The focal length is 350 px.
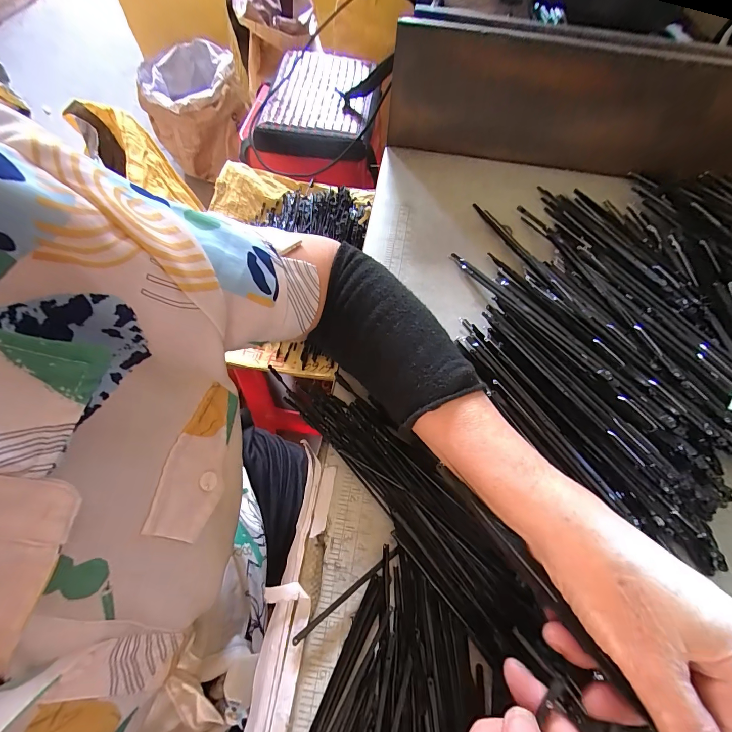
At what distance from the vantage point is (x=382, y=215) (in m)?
0.378

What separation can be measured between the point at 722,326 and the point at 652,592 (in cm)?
27.0

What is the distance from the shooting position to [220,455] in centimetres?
23.9

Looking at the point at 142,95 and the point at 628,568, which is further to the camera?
the point at 142,95

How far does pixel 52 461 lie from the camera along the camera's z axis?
0.137m

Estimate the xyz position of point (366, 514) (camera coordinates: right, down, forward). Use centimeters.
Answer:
(0.0, 10.7, 24.9)

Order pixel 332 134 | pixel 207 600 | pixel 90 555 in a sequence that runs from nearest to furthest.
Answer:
1. pixel 90 555
2. pixel 207 600
3. pixel 332 134

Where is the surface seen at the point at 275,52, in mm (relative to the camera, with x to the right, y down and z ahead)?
(-215, -746, 827)

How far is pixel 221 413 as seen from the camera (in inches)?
9.26

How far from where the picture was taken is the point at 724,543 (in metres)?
0.252

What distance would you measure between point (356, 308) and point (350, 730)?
24.8cm

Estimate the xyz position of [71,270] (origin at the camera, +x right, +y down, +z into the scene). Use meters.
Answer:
(-0.121, -0.039, 0.143)

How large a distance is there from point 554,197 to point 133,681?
55.5 centimetres

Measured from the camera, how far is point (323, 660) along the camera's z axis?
0.699ft

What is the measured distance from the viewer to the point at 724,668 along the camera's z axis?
0.143m

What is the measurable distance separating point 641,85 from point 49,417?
0.600m

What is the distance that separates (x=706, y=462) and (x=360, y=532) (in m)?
0.245

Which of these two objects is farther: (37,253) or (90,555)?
(90,555)

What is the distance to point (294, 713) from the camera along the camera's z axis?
0.664 feet

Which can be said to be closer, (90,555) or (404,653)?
(90,555)

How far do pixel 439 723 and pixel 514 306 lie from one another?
0.993 ft

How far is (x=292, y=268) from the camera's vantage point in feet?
0.717

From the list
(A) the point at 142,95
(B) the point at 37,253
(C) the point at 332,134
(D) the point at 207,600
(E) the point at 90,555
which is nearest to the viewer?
(B) the point at 37,253
